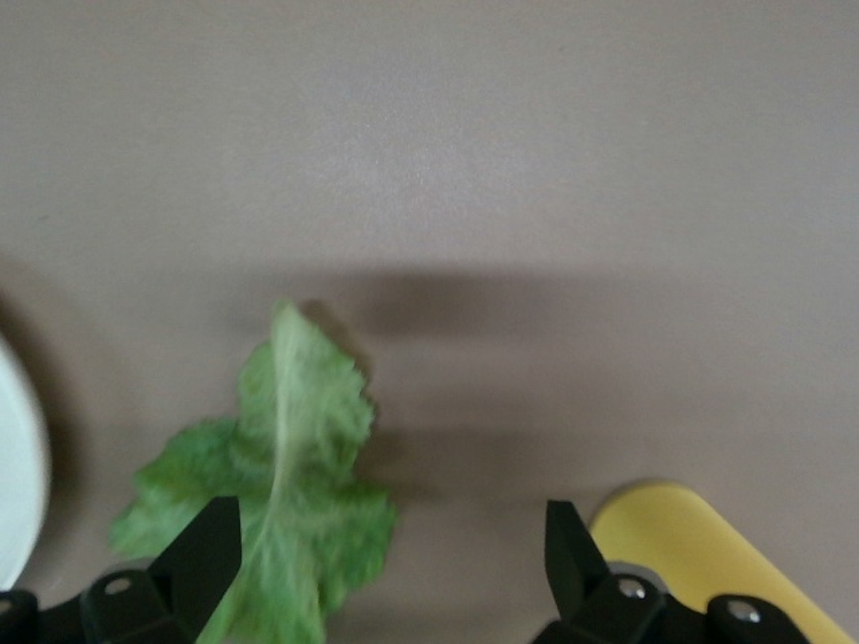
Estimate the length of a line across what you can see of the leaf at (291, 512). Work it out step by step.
True size ≈ 11.0 cm
Opposite edges: (191, 427), (370, 579)
Size in the image = √((370 − 191)² + (579 − 427)²) = 235 px
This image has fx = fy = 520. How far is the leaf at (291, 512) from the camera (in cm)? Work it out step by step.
Depth = focal length × true size / size in the image = 520 × 11.0 / 235 = 24.3 cm
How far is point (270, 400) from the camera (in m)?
0.22
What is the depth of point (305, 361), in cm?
20.6
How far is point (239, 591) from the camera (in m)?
0.24
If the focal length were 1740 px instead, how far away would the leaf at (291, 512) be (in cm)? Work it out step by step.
Depth = focal length × true size / size in the image = 1740 × 11.0 / 235 = 81.4 cm
